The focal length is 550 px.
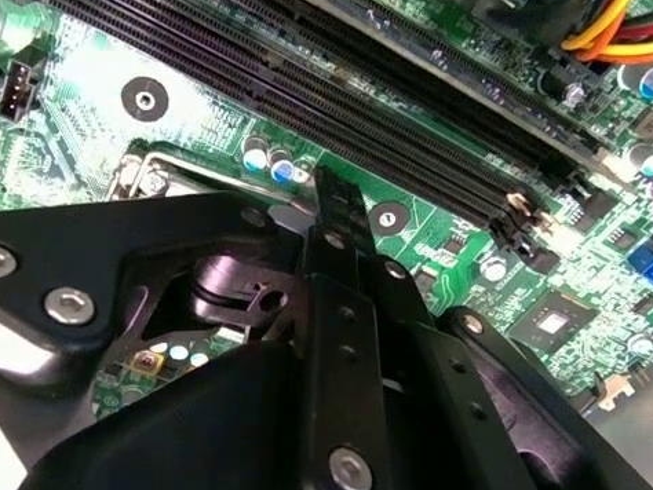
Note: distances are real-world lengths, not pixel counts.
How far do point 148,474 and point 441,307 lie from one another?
0.444 feet

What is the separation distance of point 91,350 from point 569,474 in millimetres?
83

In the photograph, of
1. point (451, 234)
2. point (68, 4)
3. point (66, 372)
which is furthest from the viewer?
point (451, 234)

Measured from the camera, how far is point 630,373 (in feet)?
0.67

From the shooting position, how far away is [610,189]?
0.461ft

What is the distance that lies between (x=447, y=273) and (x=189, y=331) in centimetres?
9.4

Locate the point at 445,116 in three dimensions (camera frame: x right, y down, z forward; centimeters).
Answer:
(3.0, -3.3, 14.1)

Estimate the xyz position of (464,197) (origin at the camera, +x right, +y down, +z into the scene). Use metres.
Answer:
(0.038, -0.013, 0.154)

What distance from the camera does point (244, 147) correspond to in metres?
0.15

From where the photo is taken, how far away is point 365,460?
0.220ft

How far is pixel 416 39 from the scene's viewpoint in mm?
116

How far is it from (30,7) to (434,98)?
9.9 cm

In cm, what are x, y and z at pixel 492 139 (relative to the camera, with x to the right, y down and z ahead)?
(4.3, -2.7, 14.5)

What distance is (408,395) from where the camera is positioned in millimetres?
94

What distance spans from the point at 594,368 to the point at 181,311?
159 millimetres

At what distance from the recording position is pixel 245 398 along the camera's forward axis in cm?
7.6

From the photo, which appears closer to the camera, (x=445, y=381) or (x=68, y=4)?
(x=445, y=381)

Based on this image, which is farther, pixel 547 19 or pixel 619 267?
pixel 619 267

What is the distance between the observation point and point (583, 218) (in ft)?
0.54

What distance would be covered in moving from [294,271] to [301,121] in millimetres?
43

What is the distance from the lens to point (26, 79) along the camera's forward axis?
12.2 cm

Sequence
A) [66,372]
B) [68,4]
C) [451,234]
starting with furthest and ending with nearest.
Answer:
[451,234] → [68,4] → [66,372]

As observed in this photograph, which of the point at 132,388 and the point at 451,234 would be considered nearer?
the point at 451,234
